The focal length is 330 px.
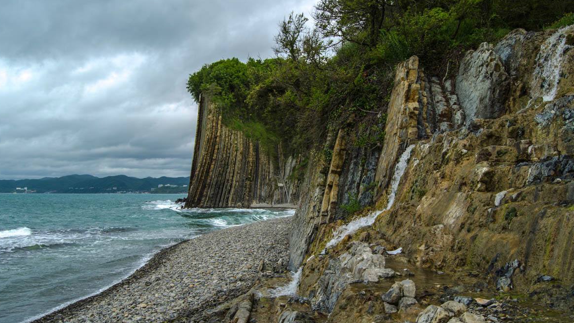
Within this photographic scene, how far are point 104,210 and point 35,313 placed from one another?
4349 cm

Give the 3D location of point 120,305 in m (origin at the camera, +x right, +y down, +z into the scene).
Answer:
(-4.56, 3.95, 8.90)

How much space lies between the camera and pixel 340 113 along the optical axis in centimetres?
1196

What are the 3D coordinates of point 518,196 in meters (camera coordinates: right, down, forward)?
(2.95, 0.44, 4.20)

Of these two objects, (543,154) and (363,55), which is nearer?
(543,154)

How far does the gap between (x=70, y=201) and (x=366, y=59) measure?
271ft

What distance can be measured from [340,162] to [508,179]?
6106 millimetres

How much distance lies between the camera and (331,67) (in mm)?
12574

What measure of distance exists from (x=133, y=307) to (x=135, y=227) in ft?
62.7

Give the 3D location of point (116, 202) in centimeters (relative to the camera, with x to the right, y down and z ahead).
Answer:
(-3984, 955, 7589)

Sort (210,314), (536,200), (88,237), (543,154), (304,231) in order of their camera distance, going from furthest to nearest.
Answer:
(88,237) → (304,231) → (210,314) → (543,154) → (536,200)

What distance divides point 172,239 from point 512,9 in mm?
19829

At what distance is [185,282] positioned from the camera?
10231 millimetres

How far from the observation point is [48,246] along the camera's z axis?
17.7 meters

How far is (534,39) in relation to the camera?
8.25m

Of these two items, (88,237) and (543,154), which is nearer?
(543,154)

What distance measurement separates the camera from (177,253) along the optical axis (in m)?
15.1

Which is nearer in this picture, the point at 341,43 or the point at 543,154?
the point at 543,154

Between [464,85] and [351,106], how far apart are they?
11.5 feet

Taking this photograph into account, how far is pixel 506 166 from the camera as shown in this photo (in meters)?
4.94

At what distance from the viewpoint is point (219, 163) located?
40510 mm

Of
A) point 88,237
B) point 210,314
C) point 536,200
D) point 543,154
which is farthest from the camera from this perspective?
point 88,237

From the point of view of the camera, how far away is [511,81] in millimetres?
8271
